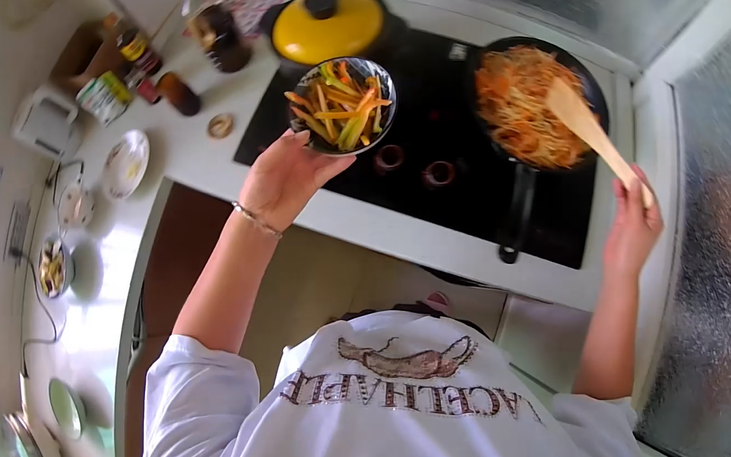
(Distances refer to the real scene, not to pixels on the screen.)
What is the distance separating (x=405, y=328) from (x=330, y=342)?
0.111 meters

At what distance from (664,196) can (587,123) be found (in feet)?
0.957

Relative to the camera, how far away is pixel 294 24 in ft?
1.528

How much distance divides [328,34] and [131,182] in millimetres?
565

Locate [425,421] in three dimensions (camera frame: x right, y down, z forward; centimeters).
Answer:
(4.2, 14.5, 22.3)

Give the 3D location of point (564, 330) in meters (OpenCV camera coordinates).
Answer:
(0.493, 0.262, 0.719)

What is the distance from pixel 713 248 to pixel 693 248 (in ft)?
0.152

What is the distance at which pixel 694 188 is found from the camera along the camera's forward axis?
0.366 meters

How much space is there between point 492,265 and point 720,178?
17.44 inches

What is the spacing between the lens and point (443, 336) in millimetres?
392

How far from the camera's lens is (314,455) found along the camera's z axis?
0.618 feet

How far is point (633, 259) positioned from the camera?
29.5cm

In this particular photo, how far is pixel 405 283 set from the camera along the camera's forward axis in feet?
4.371

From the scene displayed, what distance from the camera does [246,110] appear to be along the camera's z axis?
25.98 inches

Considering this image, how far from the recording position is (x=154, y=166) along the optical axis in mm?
669

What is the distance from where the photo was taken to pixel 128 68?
0.608 metres

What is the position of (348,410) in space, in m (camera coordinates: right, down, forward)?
(-0.015, 0.137, 0.231)
